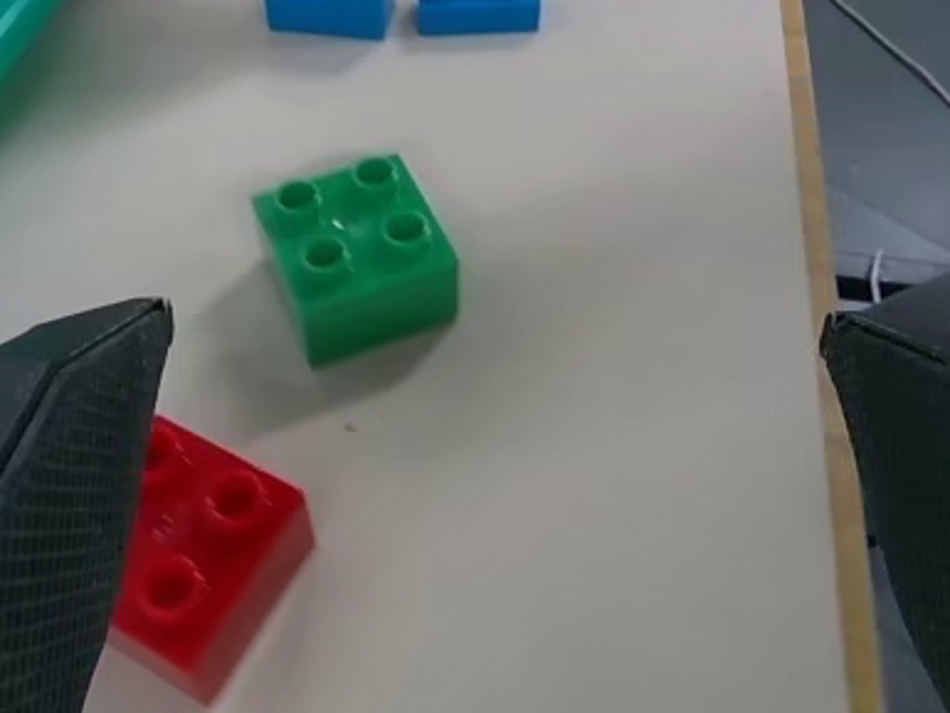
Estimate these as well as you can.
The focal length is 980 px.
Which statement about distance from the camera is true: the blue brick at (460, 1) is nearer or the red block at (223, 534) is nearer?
the red block is nearer
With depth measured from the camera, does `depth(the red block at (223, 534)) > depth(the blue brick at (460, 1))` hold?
no
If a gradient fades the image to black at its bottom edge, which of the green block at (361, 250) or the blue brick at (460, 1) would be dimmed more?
the green block
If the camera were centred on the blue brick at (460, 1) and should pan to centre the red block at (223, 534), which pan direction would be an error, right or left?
right
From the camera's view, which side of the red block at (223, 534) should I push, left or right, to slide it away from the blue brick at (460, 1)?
right
